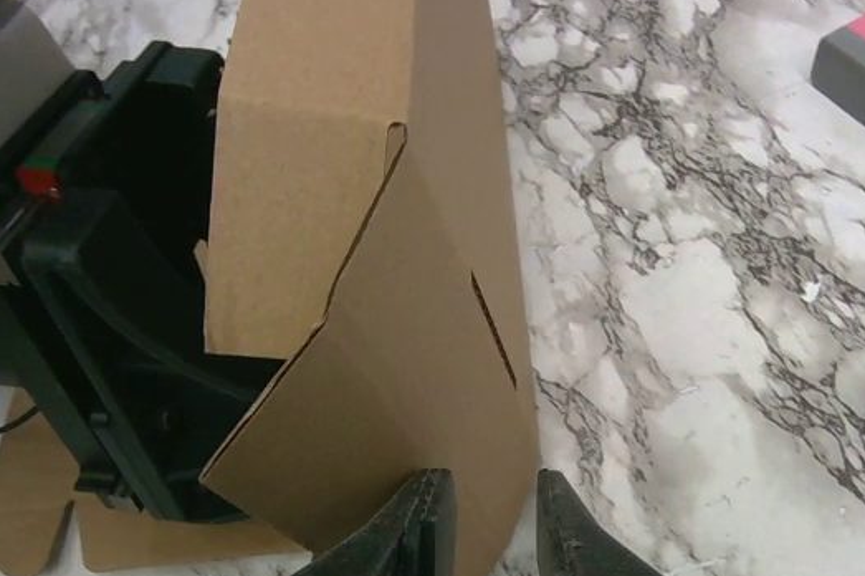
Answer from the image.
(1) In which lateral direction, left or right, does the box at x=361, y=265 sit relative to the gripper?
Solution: From what I can see, left.
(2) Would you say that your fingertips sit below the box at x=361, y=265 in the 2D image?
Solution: Yes.
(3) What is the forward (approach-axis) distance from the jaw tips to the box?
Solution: Close to 0.010 metres.
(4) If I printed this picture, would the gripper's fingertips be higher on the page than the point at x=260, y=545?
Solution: Yes.
